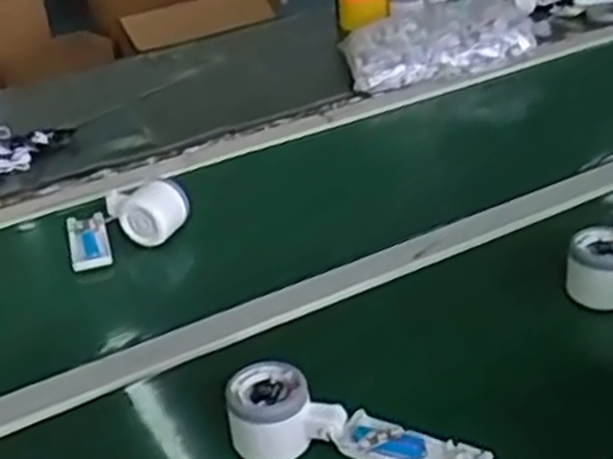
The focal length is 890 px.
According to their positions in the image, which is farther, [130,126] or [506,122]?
[506,122]

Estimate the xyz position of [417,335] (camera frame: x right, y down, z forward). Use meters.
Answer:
(0.110, 0.106, 0.890)

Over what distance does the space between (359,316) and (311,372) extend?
88 mm

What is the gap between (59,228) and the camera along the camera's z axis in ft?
3.123

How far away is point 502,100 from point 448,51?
12.0 centimetres

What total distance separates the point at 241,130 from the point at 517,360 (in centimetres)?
49.7

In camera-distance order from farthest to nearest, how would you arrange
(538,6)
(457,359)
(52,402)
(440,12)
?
(538,6), (440,12), (457,359), (52,402)

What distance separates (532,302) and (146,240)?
0.389 metres

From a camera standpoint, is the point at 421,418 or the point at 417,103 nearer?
the point at 421,418

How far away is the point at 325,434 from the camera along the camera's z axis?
626mm

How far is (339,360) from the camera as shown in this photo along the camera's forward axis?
0.941 meters

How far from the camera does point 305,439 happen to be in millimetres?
625

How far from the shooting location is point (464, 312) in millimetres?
849

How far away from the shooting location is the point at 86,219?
96.0 cm

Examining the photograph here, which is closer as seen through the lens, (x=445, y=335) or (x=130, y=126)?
(x=445, y=335)

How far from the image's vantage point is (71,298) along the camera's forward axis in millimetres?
867

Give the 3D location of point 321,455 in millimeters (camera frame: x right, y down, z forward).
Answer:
(11, 165, 648)

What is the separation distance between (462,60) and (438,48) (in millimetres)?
37

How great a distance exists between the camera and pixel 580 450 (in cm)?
79.3

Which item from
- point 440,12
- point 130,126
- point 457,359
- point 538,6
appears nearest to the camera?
point 457,359

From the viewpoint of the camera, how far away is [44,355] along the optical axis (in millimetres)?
823

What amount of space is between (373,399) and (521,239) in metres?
0.248

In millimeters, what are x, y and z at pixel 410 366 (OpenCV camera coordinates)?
(105, 138, 902)
